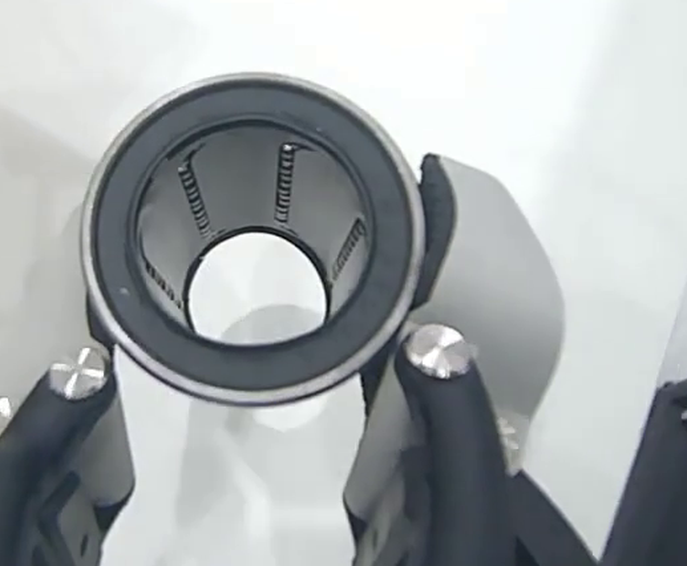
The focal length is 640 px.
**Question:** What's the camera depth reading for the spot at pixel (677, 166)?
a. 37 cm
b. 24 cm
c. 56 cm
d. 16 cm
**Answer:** b.

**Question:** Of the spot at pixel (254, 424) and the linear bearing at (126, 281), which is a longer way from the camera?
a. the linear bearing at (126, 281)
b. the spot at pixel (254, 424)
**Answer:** b.

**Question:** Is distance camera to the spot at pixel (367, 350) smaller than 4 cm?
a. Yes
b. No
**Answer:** b.

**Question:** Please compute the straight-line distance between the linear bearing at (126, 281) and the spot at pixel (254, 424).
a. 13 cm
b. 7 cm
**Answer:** a.

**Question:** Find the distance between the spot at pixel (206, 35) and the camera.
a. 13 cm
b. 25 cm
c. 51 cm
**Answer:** b.

